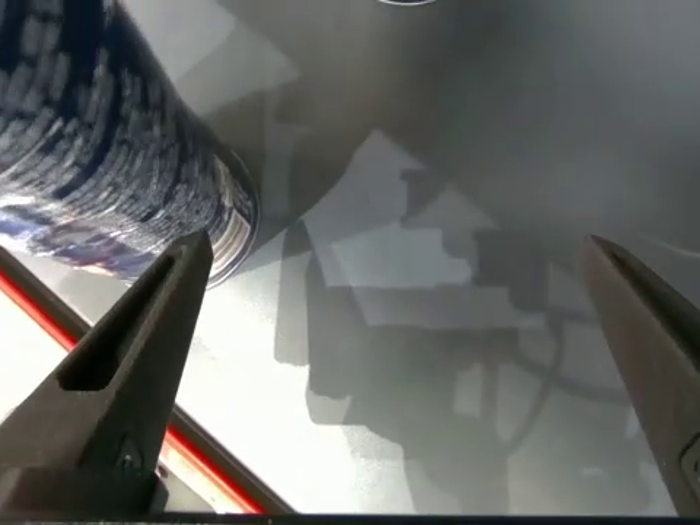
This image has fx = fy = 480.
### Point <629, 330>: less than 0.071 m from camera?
Nope.

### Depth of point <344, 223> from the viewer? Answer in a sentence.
From where the picture was taken, point <344, 223> is about 21.6 cm away.

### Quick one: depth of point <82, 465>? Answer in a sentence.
The range from the camera to point <82, 465> is 6.5 cm.

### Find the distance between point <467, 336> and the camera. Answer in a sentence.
The camera is separated from point <467, 336> by 20.6 cm.

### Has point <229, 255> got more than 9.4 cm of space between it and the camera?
Yep.

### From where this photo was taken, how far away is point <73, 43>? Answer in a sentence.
Point <73, 43> lies at roughly 6.5 cm from the camera.

